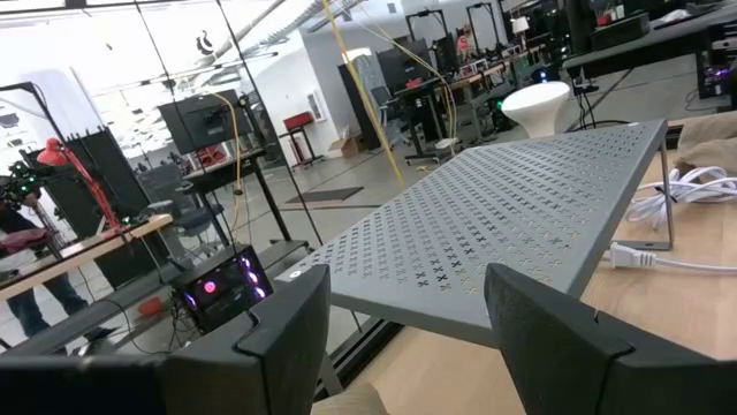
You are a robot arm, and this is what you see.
**Question:** Which of point 327,138 or point 57,244 is the shorter distance from the camera?
**Answer:** I'd say point 57,244.

**Question:** depth of point 524,315
**Answer:** That's 0.08m.

**Question:** Which is the far one, point 128,302 or point 306,314?
**Answer:** I'd go with point 128,302.

**Question:** distance from camera to point 142,339?
**Answer:** Approximately 2.52m.

**Question:** How far is point 86,338 from me, looking through this camera?
**Answer:** Maybe 2.21m.

**Question:** Report the point-to-point distance between point 86,338 and point 128,302.
**Answer:** The distance is about 0.39m.

**Question:** From point 327,138, how far is point 57,244?
**Answer:** About 4.09m, straight-line.

